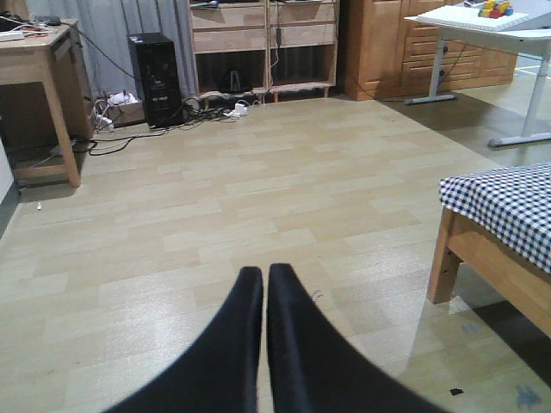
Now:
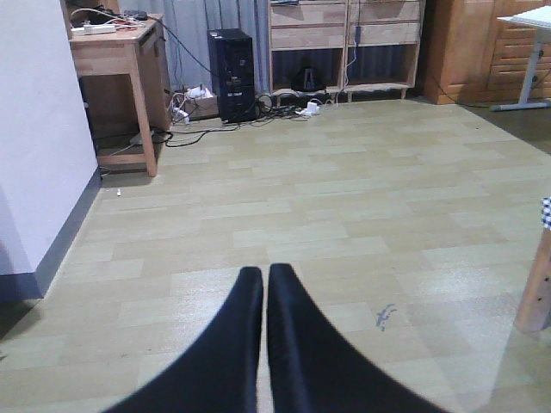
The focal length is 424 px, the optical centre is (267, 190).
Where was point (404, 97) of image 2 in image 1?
[327, 95]
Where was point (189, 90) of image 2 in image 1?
[112, 96]
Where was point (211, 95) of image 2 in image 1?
[136, 100]
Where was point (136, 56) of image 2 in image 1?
[48, 63]
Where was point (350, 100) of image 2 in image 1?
[277, 100]
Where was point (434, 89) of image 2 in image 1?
[353, 87]
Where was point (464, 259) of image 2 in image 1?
[382, 242]
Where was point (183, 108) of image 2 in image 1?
[107, 115]
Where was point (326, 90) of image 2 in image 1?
[253, 91]
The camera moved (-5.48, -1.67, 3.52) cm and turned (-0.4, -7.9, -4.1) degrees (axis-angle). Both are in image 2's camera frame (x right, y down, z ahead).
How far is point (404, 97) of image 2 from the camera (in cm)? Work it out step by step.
In image 1: (327, 95)
Lens distortion: small
With the camera's turn undone = (327, 95) rotated by (0.4, 7.9, 4.1) degrees = (395, 96)
Shift in x = 395 - 404 = -9 px, too small to triangulate
Depth by eye ~ 355.2 cm
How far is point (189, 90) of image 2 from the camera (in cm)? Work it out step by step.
In image 1: (112, 96)
Lens distortion: small
With the camera's turn undone = (112, 96) rotated by (0.4, 7.9, 4.1) degrees = (182, 88)
Shift in x = 182 - 189 = -7 px, too small to triangulate
Depth by eye ~ 324.0 cm
